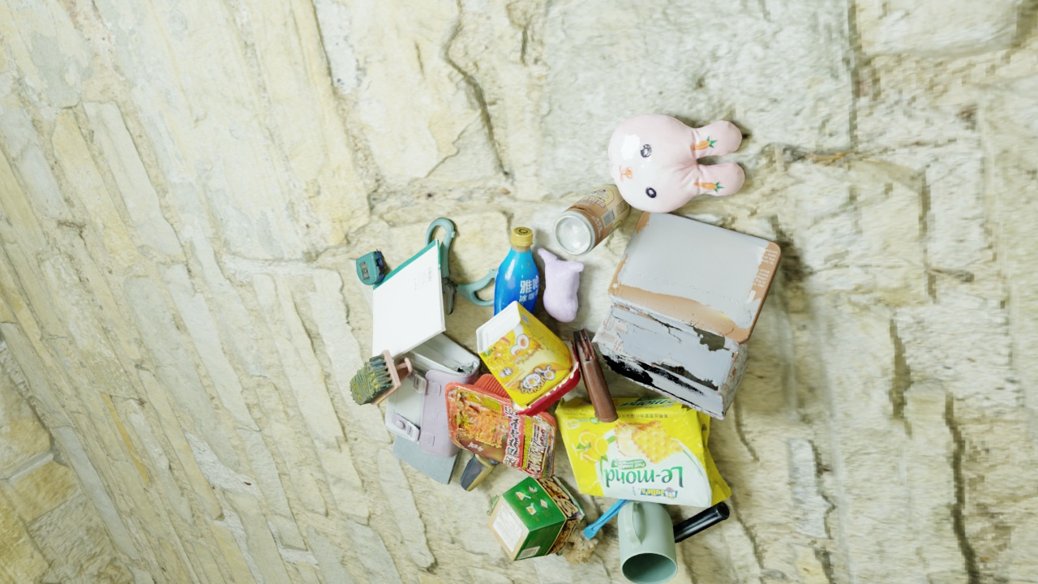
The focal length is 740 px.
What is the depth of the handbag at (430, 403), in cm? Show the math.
Endpoints: (446, 335), (415, 443)
Real size ≈ 19.1 cm
Size in the image = √((446 - 415)² + (443 - 335)²) = 112 px
Depth = focal length × real size / size in the image = 740 × 19.1 / 112 = 126.2 cm
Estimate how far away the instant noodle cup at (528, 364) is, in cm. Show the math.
Endpoints: (496, 314), (558, 399)
Real size ≈ 14.8 cm
Size in the image = √((558 - 496)² + (399 - 314)²) = 105 px
Depth = focal length × real size / size in the image = 740 × 14.8 / 105 = 104.3 cm
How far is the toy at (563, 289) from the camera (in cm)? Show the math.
Endpoints: (558, 257), (558, 321)
Real size ≈ 9.1 cm
Size in the image = 321 - 257 = 64 px
Depth = focal length × real size / size in the image = 740 × 9.1 / 64 = 105.2 cm
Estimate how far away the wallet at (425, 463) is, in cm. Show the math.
Endpoints: (392, 449), (453, 469)
Real size ≈ 11.9 cm
Size in the image = √((453 - 392)² + (469 - 449)²) = 64 px
Depth = focal length × real size / size in the image = 740 × 11.9 / 64 = 137.6 cm
